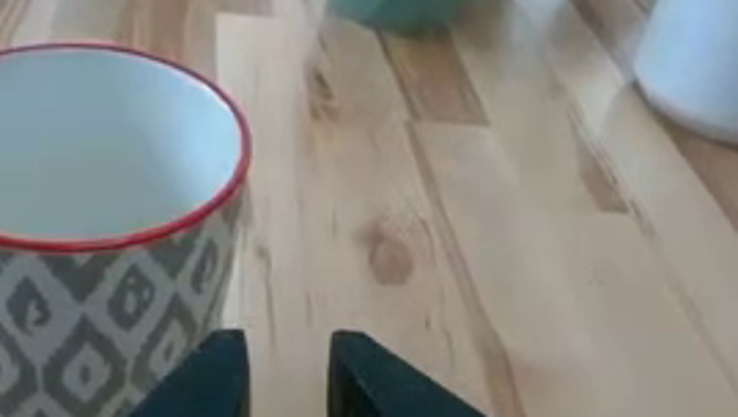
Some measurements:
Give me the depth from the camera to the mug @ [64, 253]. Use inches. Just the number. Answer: 6.6
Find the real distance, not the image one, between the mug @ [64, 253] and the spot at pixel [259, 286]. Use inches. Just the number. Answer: 6.2
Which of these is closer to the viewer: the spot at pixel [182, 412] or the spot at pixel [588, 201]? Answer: spot at pixel [182, 412]
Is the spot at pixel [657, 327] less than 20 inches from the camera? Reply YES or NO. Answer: YES
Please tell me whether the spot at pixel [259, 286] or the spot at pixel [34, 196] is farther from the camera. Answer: spot at pixel [259, 286]
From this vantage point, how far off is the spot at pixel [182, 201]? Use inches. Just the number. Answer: 8.9
